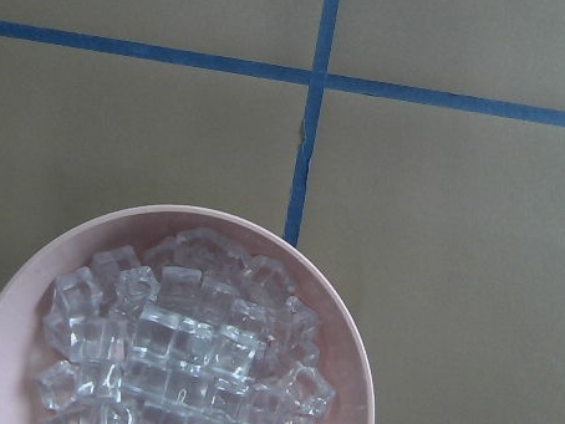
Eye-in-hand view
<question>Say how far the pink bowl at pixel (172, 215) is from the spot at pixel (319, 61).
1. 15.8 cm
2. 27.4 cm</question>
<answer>1</answer>
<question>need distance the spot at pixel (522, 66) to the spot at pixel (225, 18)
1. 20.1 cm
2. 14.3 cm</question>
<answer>1</answer>
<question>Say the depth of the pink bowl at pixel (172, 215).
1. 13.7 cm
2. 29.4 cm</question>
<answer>2</answer>
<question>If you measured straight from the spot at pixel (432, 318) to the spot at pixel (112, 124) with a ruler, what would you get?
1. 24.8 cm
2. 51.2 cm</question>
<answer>1</answer>
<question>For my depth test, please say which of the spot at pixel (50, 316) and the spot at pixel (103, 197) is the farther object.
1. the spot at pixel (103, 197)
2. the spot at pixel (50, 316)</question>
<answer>1</answer>
